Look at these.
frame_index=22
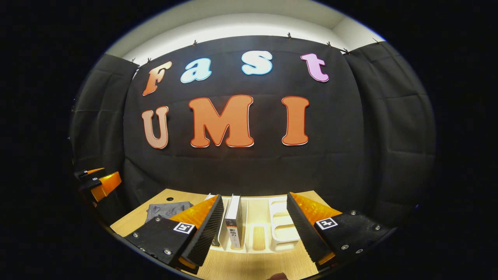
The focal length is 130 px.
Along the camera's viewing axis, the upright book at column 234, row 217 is twenty-six centimetres out.
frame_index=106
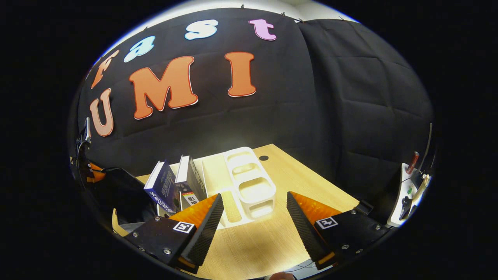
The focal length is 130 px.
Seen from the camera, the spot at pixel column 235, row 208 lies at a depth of thirty-eight centimetres.
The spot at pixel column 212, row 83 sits forty-nine centimetres from the camera.
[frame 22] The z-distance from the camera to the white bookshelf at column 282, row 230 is twenty-eight centimetres.
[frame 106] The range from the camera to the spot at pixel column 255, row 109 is sixty-five centimetres.
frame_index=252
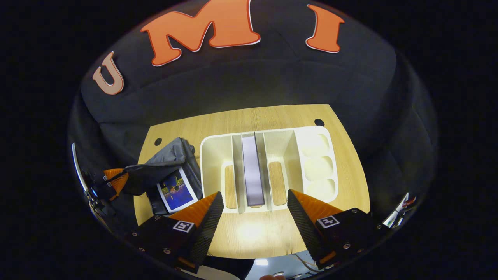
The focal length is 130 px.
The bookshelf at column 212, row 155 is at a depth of thirty-five centimetres.
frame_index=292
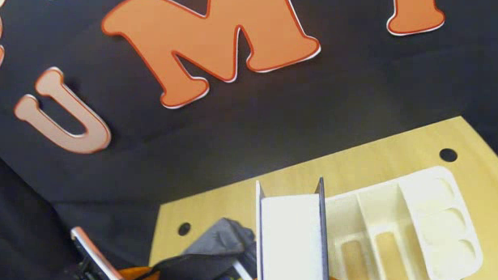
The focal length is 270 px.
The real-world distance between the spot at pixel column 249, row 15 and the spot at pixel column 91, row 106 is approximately forty centimetres.
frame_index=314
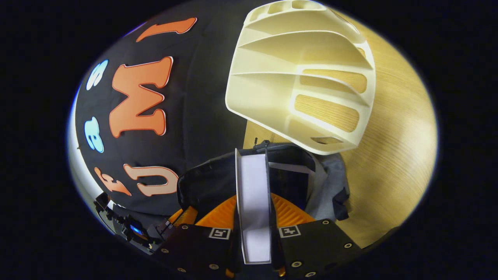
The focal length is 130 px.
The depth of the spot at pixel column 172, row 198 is forty-nine centimetres.
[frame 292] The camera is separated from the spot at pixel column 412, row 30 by forty-two centimetres.
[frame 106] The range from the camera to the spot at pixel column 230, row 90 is fifty-four centimetres.
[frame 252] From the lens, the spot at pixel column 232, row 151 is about thirty centimetres away.
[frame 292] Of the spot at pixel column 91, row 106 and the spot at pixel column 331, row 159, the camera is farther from the spot at pixel column 331, row 159.
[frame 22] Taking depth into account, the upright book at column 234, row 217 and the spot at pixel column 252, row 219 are twenty-four centimetres apart.
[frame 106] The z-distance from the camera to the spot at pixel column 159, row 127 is fifty centimetres.
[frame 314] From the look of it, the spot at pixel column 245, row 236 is ten centimetres from the camera.
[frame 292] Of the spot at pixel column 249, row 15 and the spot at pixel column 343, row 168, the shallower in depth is the spot at pixel column 249, row 15.
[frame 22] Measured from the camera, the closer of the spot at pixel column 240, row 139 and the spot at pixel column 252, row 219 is the spot at pixel column 252, row 219.
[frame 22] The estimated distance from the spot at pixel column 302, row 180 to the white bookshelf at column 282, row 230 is forty-six centimetres.
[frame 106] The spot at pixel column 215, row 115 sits fifty-nine centimetres from the camera.
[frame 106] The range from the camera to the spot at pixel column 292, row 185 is forty-six centimetres.
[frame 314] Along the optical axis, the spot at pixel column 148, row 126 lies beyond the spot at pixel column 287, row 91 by eight centimetres.
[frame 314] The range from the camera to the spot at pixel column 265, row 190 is twelve centimetres.
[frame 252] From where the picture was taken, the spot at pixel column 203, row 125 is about fifty-seven centimetres away.
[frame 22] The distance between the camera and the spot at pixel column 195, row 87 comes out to fifty-eight centimetres.
